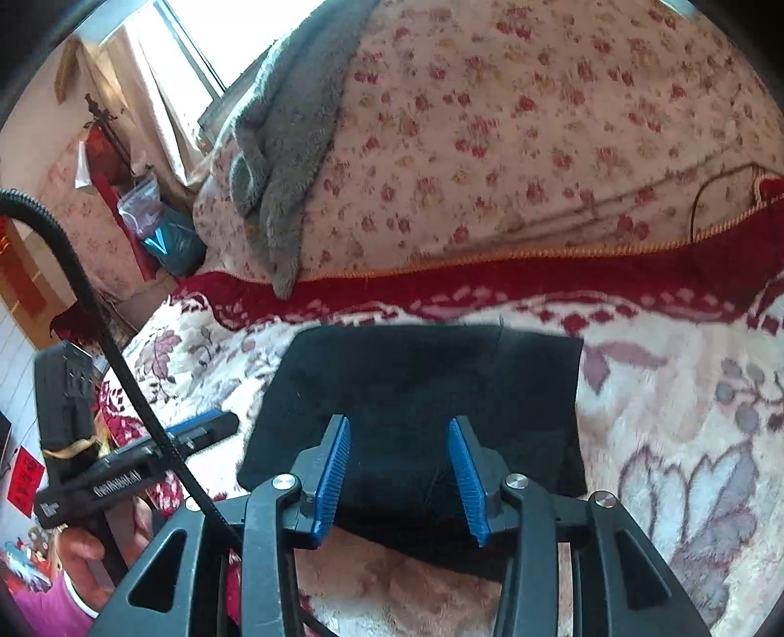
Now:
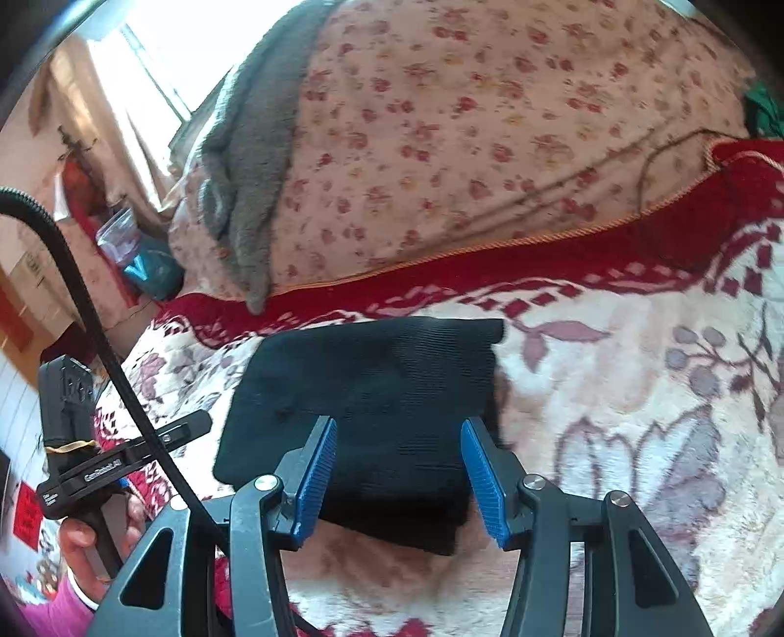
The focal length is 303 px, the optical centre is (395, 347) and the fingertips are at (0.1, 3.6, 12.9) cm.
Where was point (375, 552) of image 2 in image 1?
[424, 578]
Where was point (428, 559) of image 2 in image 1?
[483, 587]
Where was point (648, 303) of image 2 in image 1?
[699, 333]
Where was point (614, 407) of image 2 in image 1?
[671, 437]
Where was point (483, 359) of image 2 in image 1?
[554, 377]
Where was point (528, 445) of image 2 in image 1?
[595, 471]
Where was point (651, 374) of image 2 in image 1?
[704, 406]
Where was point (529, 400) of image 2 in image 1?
[593, 423]
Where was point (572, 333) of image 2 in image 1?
[631, 357]
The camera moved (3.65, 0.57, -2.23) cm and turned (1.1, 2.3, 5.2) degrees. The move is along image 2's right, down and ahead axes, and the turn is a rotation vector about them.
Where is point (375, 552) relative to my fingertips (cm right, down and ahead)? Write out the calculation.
Match in image 1: (424, 578)
Lens distortion: too large to triangulate
Depth ≈ 15.8 cm
Right of the camera ≈ -1.2 cm
Down from the camera ≈ 12.9 cm
From the fingertips = (right, down, depth) − fingertips = (-1.2, 12.9, 15.8) − (0.1, 3.6, 12.9) = (-1.3, 9.3, 2.9) cm
Between the fingers? no
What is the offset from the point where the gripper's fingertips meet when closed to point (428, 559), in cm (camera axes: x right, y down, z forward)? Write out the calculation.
Match in image 1: (483, 587)
Lens distortion: too large to triangulate
Depth ≈ 14.4 cm
Right of the camera ≈ 2.0 cm
Down from the camera ≈ 12.4 cm
From the fingertips = (right, down, depth) − fingertips = (2.0, 12.4, 14.4) − (0.1, 3.6, 12.9) = (1.9, 8.8, 1.5) cm
Between the fingers? no
